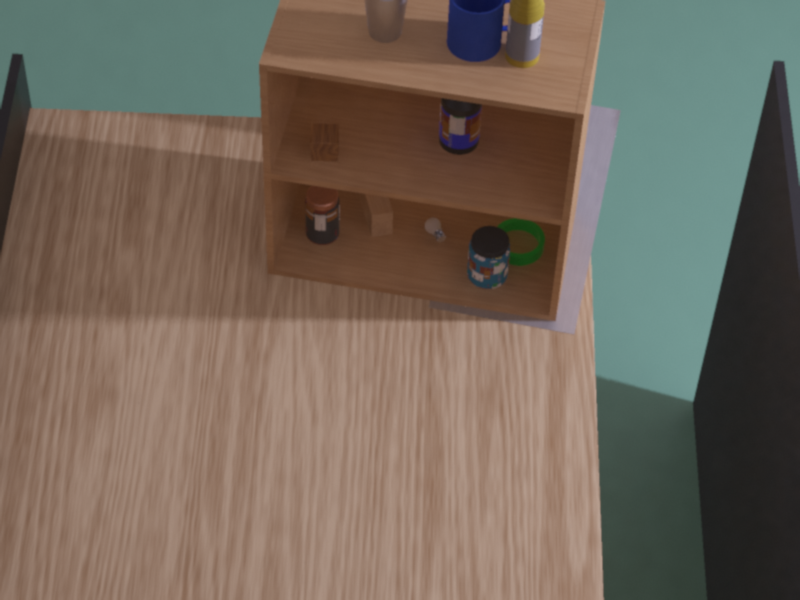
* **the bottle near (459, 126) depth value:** 3.43 m
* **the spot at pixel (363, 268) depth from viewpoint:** 3.66 m
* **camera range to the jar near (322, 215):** 3.62 m
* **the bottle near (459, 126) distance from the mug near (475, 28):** 0.27 m
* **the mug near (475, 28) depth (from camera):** 3.20 m
